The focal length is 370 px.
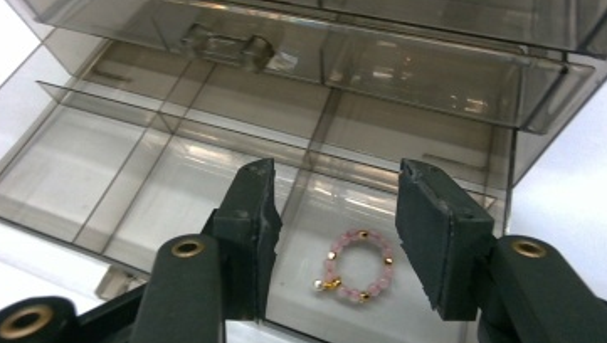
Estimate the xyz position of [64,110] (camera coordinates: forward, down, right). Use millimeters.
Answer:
(197, -33, -129)

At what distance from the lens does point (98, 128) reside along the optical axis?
0.19m

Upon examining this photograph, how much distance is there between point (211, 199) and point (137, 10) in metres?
0.08

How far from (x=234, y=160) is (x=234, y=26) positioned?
0.208 feet

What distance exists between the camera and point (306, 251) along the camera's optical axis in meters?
0.15

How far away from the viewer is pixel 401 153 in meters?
0.17

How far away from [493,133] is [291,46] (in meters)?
0.10

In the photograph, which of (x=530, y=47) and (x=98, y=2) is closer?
(x=530, y=47)

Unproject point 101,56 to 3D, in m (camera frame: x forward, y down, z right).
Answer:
(0.213, -0.068, -0.118)

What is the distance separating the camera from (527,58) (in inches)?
3.96

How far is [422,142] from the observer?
167mm

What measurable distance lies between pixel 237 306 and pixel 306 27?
0.291ft

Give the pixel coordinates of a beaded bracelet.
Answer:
[355, 266]

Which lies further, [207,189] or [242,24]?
[207,189]

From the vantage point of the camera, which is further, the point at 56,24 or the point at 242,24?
the point at 56,24

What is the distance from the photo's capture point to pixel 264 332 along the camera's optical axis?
133 mm

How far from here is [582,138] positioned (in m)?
0.16

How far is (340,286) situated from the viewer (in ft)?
0.45
